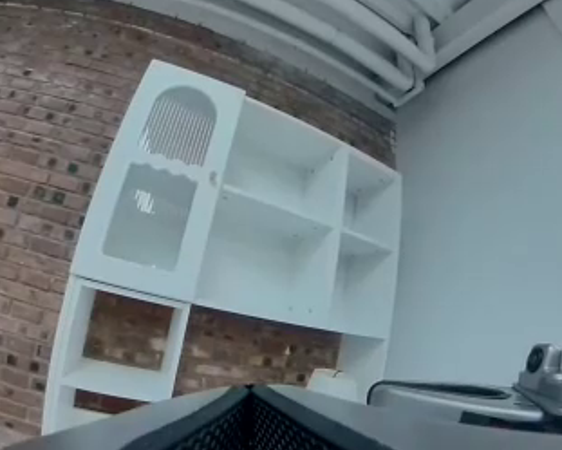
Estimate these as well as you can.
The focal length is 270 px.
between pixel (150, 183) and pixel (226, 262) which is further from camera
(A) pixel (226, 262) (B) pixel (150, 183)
A
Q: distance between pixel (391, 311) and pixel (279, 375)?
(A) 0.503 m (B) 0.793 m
A
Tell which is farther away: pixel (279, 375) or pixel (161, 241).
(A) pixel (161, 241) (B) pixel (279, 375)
B
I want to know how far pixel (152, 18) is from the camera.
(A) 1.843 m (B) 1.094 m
B
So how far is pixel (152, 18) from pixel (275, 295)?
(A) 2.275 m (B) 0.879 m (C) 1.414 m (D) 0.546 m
C
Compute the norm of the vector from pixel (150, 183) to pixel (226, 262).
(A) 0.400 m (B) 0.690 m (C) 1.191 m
A
